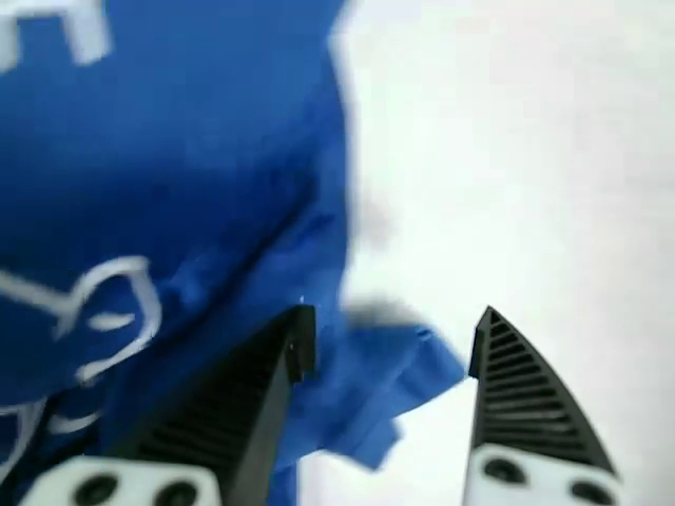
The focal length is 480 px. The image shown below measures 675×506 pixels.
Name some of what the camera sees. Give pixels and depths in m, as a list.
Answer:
- blue shirt (159, 158): 0.100 m

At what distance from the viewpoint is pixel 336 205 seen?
125 mm

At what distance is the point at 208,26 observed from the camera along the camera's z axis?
0.301ft

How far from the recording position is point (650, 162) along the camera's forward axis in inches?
5.33

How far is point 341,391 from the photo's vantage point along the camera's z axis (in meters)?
0.14

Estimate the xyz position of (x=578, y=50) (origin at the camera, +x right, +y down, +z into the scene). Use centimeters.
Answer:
(6.1, -5.1, 12.0)

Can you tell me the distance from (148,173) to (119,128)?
0.037ft

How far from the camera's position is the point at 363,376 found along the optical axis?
14.0 centimetres

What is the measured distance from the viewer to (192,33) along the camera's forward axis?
9.1 cm

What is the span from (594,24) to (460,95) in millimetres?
36

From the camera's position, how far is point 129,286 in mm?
114

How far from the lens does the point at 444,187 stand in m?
0.14

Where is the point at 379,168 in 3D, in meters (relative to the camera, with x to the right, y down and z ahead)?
(0.012, -0.024, 0.132)

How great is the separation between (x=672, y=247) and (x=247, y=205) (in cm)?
13.0

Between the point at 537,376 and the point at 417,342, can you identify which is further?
the point at 417,342

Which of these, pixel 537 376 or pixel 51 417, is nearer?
pixel 537 376

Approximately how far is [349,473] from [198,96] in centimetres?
15.3

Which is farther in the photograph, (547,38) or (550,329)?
(550,329)
